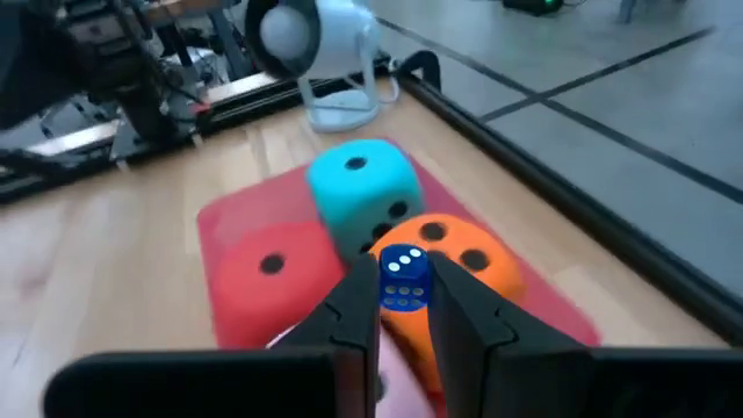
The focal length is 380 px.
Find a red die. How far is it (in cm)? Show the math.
Position in the image: (280, 273)
Edge pixels: (213, 319), (329, 238)
Span in pixels = √((329 - 213)² + (319 - 238)²) = 141 px
Physical span ≈ 8.6 cm
Depth = focal length · physical span / span in pixels = 380 · 8.6 / 141 = 23.2 cm
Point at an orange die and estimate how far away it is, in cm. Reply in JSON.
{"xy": [434, 231], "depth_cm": 23.7}
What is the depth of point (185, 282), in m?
0.352
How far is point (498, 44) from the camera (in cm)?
261.7
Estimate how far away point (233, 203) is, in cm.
31.9
